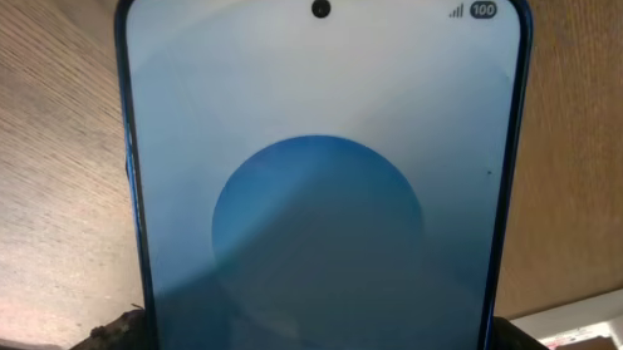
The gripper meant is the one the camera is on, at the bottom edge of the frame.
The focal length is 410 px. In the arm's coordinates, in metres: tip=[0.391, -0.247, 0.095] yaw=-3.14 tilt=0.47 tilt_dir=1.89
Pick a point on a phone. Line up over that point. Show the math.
Phone: pixel (323, 90)
Spot straight below the gripper: (322, 336)
Offset right in the picture ≈ 0.003 m
Offset up in the picture ≈ 0.051 m
Picture right, in the arm's axes = (cos(yaw), sin(yaw)) = (cos(-3.14), sin(-3.14)) = (-1.000, -0.002)
Picture up, in the arm's axes = (-sin(yaw), cos(yaw)) = (0.002, -1.000)
Move = offset right × picture right + offset up × picture up = 0.003 × (-1.000, -0.002) + 0.051 × (0.002, -1.000) = (-0.003, -0.051) m
New position = tip + move = (0.391, -0.247) + (-0.003, -0.051) = (0.388, -0.298) m
Length of the move = √((-0.003)² + (-0.051)²) = 0.051 m
Lined up to begin with (within 0.02 m)? 0.051 ≥ 0.02, so no
